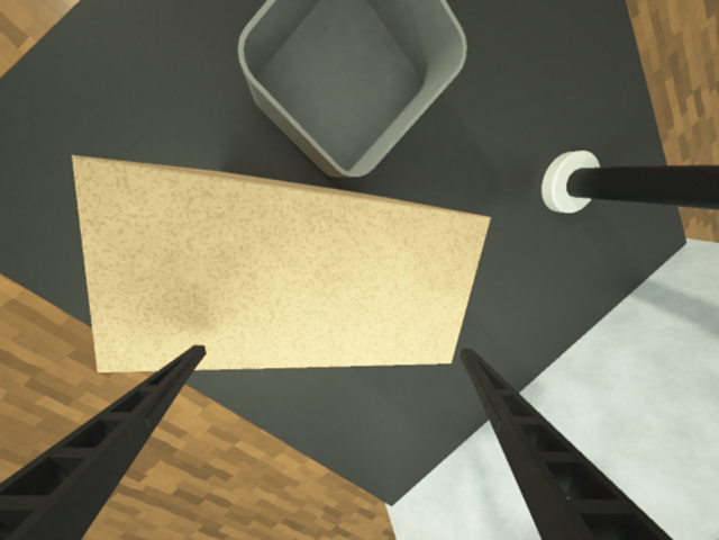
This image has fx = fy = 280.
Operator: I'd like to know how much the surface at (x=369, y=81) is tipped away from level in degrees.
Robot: 0 degrees
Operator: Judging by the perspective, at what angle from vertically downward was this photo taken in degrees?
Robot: 23 degrees
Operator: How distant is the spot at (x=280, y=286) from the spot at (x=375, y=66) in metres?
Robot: 0.317m
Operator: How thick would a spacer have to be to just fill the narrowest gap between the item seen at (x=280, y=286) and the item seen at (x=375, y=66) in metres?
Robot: 0.014m
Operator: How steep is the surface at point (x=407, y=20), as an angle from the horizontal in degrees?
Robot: 90 degrees
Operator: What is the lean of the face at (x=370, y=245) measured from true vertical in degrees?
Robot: 90 degrees
